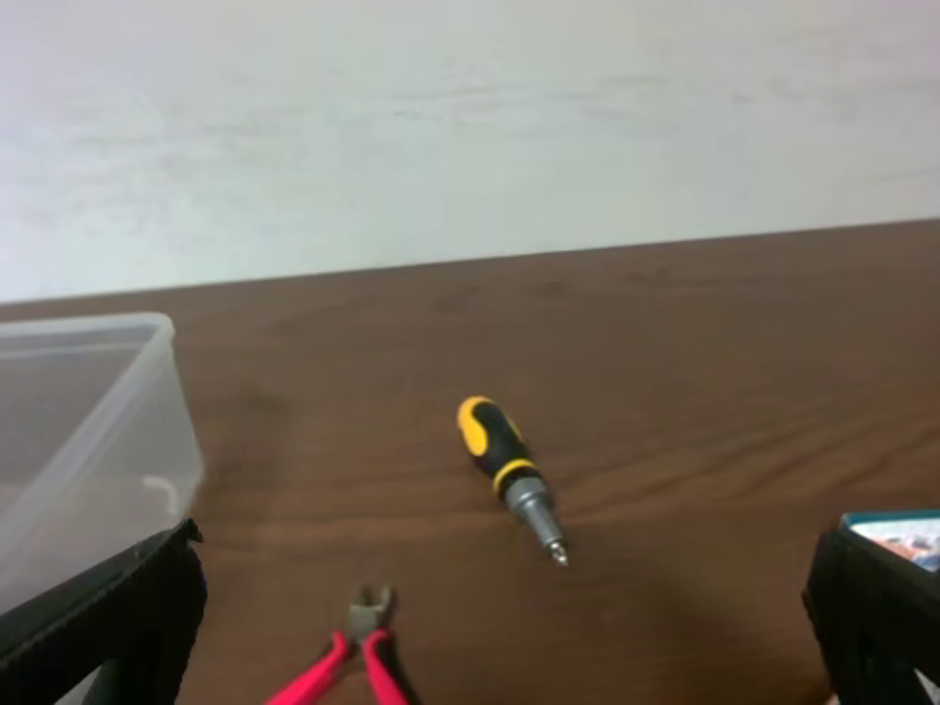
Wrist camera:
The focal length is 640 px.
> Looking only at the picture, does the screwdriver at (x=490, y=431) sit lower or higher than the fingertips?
higher
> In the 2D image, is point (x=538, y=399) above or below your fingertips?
above
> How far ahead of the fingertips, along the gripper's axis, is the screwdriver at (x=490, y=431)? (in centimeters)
22.9 centimeters
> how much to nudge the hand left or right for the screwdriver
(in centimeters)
left: 0.7 centimeters
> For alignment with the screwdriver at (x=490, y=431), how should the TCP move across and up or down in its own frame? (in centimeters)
left: 0.7 centimeters, down: 11.6 centimeters
